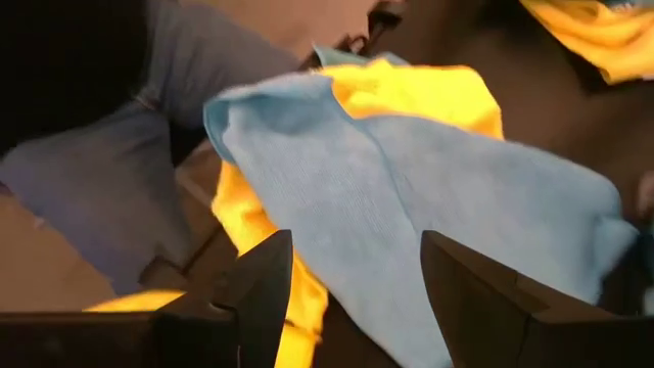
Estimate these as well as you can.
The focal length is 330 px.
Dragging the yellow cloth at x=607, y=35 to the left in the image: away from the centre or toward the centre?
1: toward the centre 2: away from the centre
1
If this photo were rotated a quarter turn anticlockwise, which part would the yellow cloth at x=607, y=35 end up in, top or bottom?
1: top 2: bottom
1
